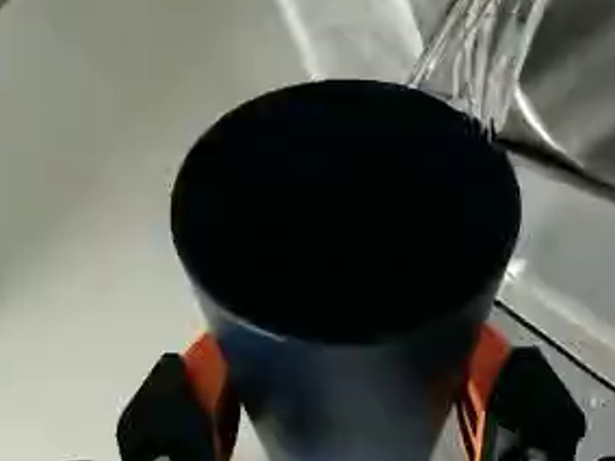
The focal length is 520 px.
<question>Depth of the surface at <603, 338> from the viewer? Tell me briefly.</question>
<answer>About 47.3 cm from the camera.</answer>
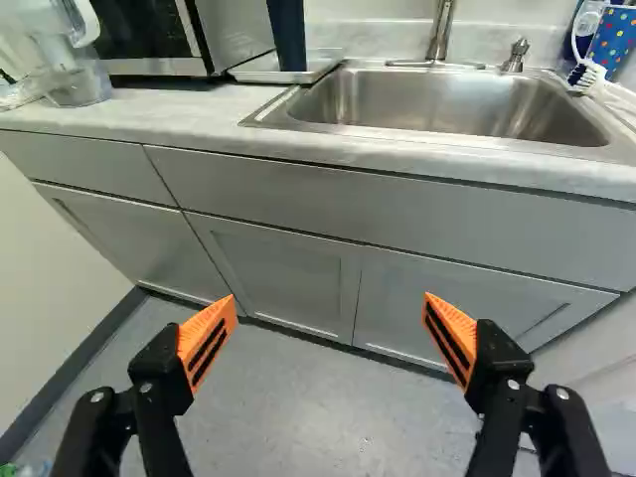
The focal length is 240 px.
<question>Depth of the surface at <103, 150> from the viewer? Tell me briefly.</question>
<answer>About 49.0 cm from the camera.</answer>
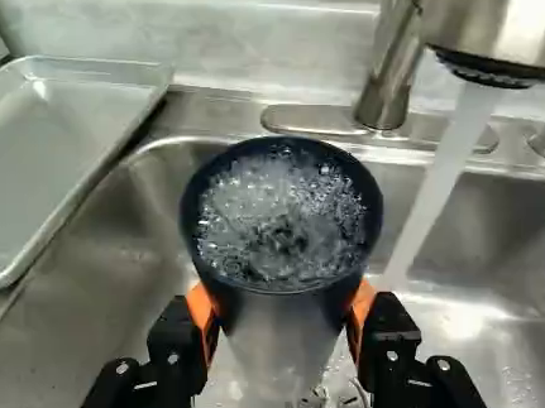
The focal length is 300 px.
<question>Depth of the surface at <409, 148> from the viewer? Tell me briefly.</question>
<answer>About 31.9 cm from the camera.</answer>
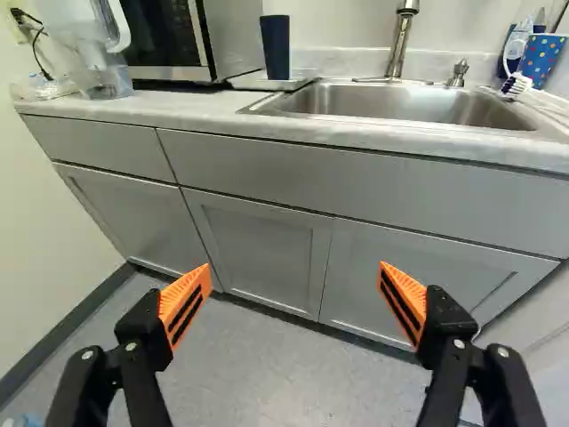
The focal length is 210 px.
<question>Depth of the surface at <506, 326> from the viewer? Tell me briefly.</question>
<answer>About 50.8 cm from the camera.</answer>
